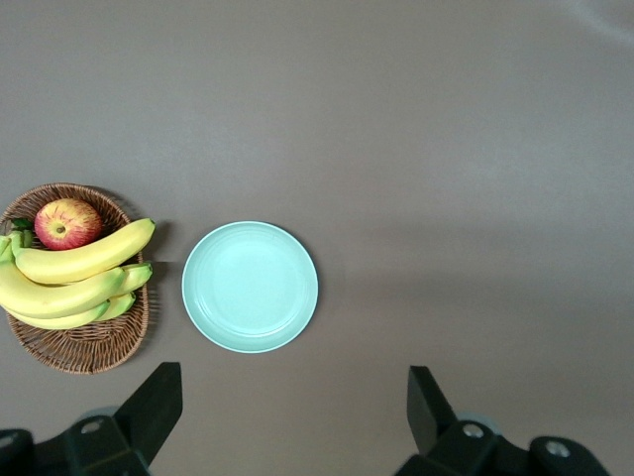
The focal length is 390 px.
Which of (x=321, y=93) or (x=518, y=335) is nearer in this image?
(x=321, y=93)

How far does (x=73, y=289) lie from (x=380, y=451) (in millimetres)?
524

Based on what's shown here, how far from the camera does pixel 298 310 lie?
579mm

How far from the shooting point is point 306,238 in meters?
0.58

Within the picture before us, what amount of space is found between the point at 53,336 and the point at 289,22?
1.885 ft

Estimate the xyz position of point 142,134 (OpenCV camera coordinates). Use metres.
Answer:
(-0.256, -0.155, 0.548)

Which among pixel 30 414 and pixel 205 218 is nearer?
pixel 205 218

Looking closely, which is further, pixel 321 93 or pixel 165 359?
pixel 165 359

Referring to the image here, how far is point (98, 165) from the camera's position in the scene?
553mm

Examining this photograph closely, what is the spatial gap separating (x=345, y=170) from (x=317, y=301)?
20.3cm

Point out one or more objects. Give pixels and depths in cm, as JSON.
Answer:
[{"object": "plate", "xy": [251, 287], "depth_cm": 58.0}]

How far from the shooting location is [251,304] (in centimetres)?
58.3

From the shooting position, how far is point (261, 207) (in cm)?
56.8

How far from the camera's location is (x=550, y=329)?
60.9cm

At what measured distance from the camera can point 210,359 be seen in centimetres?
60.0

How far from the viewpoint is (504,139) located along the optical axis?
56.5cm

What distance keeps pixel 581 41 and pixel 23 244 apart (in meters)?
0.83

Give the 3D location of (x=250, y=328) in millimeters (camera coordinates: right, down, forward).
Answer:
(-107, 132, 587)
